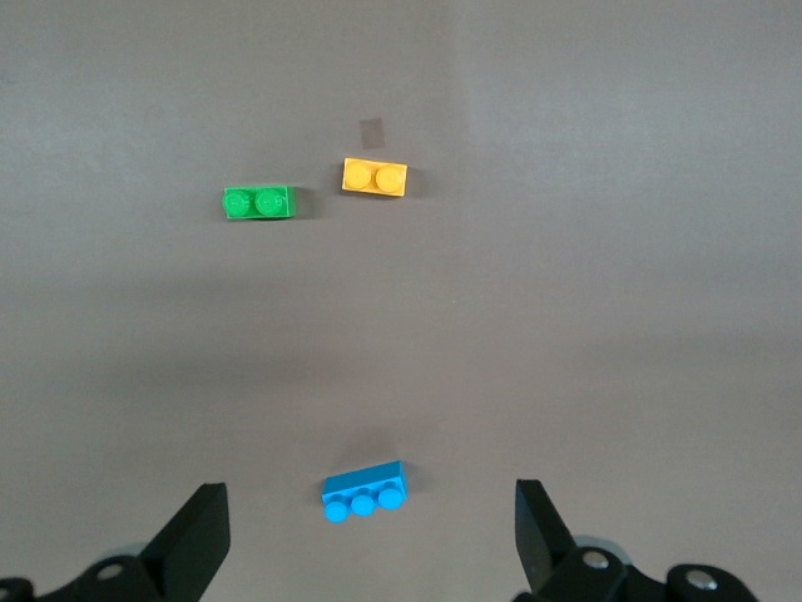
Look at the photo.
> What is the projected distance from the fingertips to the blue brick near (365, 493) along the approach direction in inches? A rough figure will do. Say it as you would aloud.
fifteen inches
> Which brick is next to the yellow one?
The green brick is next to the yellow one, on its left.
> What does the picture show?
Three toy bricks, one green, one yellow and one blue, lie on a plain grey surface with a gripper's black fingers at the bottom edge.
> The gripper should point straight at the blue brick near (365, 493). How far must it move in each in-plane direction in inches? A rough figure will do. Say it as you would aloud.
one inch left, then seven inches down
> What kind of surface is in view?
It is a plain, smooth grey surface.
